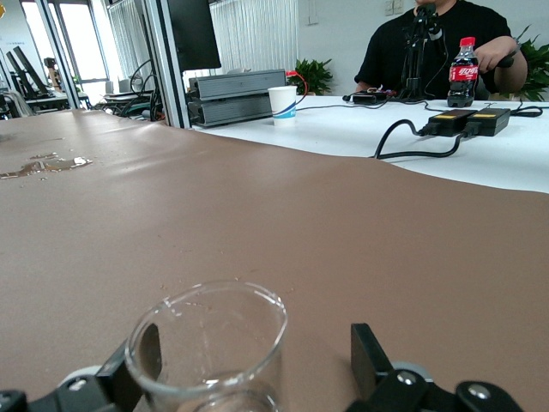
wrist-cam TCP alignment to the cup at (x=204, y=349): 26 mm to the left, 13 mm down
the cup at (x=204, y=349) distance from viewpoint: 168 mm
